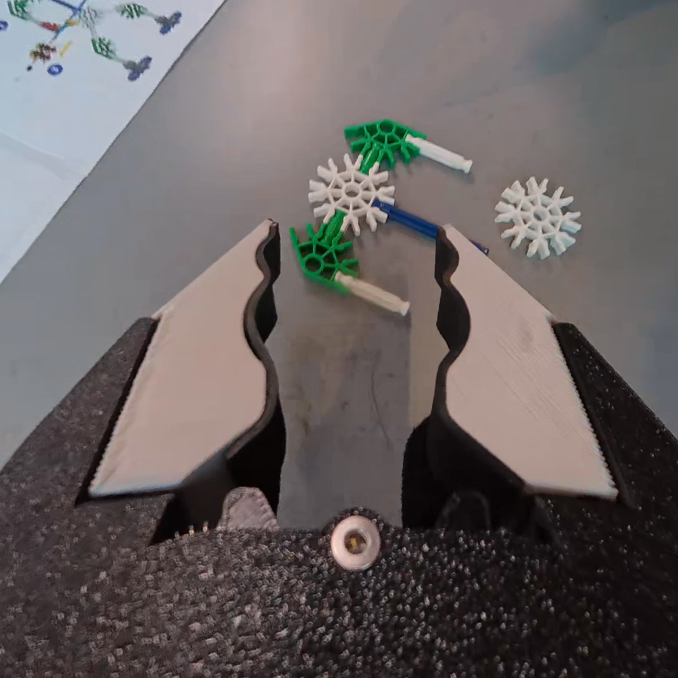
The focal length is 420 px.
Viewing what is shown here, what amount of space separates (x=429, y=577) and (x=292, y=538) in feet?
0.055

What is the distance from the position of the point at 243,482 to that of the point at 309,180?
14.7 centimetres

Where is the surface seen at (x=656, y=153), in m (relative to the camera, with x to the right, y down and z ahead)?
(0.160, -0.094, 0.192)

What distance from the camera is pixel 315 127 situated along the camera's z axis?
19.0 centimetres

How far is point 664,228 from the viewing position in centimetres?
18.6

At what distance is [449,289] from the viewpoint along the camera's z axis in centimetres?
10.4

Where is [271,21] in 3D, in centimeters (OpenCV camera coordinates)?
(-3.5, -16.4, 19.7)

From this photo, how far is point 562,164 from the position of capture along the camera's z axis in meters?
0.190

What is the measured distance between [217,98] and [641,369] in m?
0.226

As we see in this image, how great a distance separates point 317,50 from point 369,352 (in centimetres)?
15.5

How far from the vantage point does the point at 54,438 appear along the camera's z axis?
75mm

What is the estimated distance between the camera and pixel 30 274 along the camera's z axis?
0.577ft

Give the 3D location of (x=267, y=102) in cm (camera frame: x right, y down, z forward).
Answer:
(-3.4, -11.5, 19.1)

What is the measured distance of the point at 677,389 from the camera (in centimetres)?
17.6

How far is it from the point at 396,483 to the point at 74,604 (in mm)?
126

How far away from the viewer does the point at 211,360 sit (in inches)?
3.40

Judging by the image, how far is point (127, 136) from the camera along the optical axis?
18.6 cm
